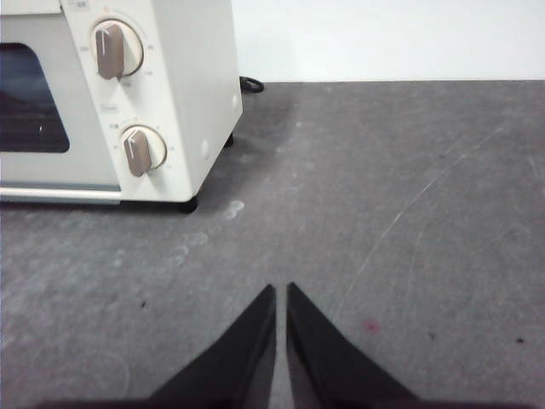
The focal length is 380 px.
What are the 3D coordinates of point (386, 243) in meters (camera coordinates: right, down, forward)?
(0.089, 0.033, 0.320)

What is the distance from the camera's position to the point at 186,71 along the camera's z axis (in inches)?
12.06

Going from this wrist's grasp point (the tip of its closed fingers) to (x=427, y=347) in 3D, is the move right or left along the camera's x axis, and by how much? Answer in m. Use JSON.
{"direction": "right", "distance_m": 0.090}

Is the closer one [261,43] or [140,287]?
[140,287]

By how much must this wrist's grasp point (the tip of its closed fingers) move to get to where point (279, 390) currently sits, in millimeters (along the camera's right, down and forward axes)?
(-1, 77, 95)

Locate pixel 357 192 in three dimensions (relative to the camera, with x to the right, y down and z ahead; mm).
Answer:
(79, -11, 388)

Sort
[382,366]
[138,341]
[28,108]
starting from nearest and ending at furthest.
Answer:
[382,366] < [138,341] < [28,108]

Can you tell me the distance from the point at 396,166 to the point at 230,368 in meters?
0.387

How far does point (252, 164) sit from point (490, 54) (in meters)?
0.474

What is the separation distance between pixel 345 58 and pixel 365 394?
0.675 metres

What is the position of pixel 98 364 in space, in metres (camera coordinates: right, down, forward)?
(-0.111, 0.099, 0.237)

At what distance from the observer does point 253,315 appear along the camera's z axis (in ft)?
0.321

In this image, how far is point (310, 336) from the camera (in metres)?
0.087

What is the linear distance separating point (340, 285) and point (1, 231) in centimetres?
30.9

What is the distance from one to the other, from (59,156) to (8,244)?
9.1 cm

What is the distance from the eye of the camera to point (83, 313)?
0.887 feet

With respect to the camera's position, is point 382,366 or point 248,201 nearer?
point 382,366

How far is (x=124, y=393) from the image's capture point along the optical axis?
8.69 inches

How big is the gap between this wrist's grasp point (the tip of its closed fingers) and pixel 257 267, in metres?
0.180

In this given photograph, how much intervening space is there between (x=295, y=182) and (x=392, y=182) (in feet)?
0.331

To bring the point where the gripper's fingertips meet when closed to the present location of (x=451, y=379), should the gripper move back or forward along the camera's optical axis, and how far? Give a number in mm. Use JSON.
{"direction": "forward", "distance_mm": 97}

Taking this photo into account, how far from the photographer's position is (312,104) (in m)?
0.605

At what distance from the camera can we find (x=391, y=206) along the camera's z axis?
14.35 inches

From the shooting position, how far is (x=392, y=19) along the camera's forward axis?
628mm

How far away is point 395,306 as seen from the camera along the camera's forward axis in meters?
0.265

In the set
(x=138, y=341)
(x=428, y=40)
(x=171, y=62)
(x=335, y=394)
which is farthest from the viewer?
(x=428, y=40)

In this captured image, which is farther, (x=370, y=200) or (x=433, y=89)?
(x=433, y=89)
